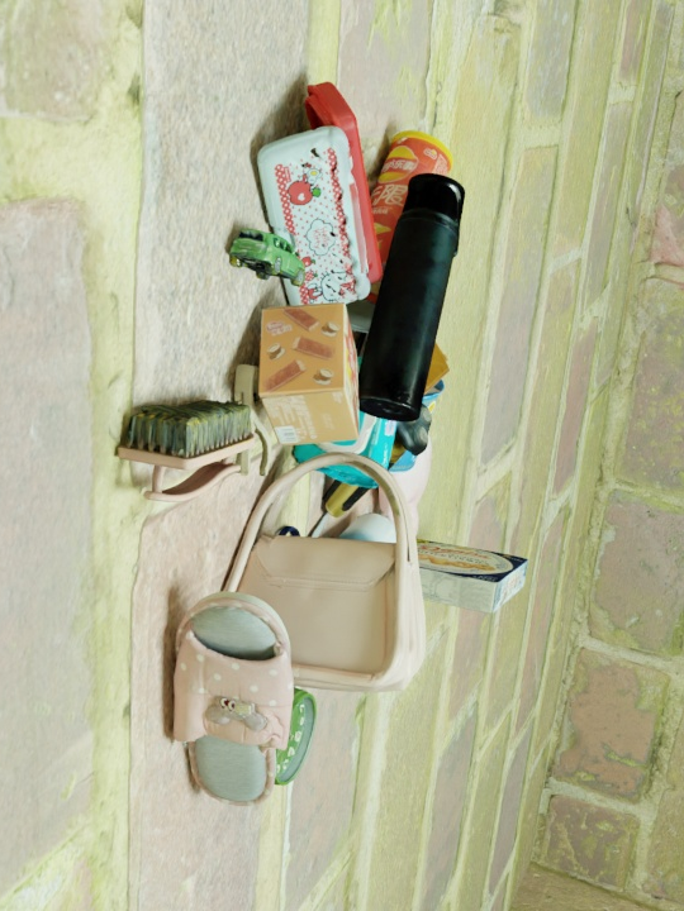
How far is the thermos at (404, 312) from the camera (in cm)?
115.5
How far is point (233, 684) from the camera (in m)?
1.033
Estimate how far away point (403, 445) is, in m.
1.244
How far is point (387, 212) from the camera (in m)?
1.190
